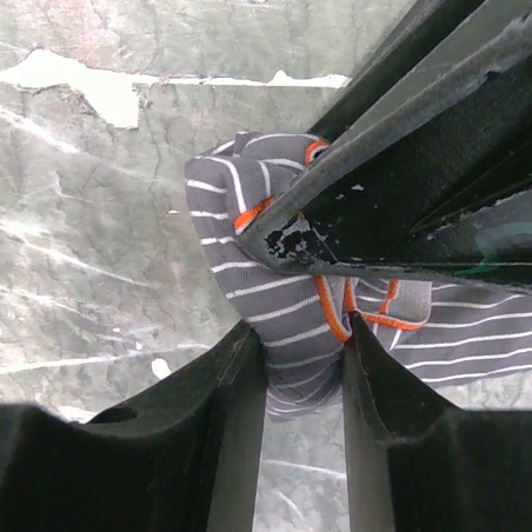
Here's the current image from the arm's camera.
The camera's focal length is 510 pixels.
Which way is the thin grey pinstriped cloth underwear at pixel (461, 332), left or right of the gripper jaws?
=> Right
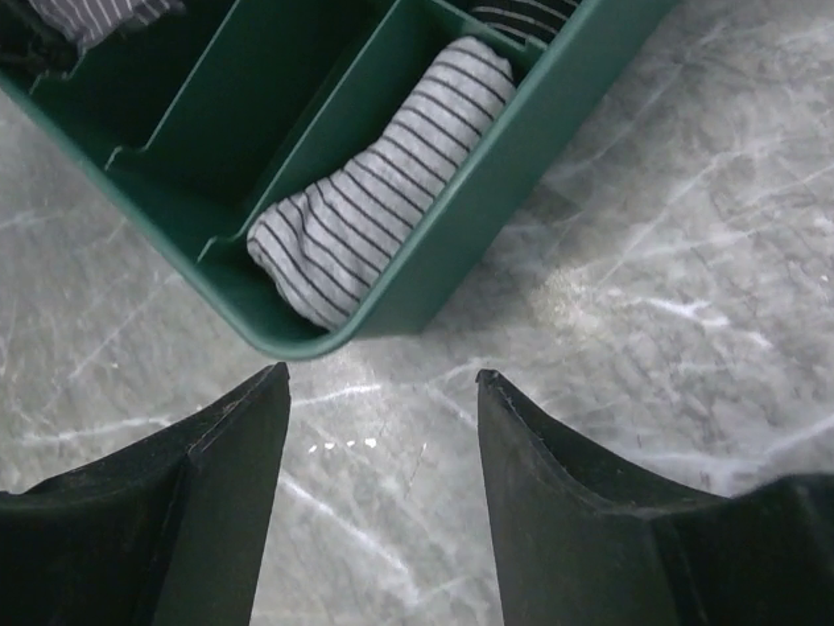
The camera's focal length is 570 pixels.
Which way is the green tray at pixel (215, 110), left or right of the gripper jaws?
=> Left
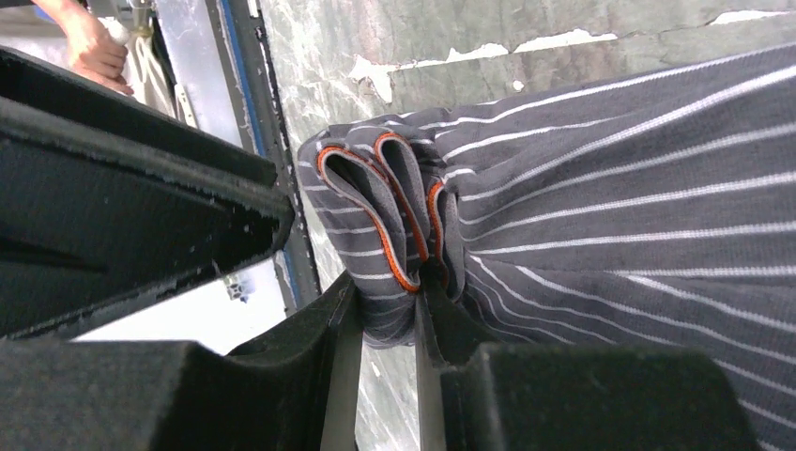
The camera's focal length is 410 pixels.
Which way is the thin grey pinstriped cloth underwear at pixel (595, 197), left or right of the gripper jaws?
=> Right
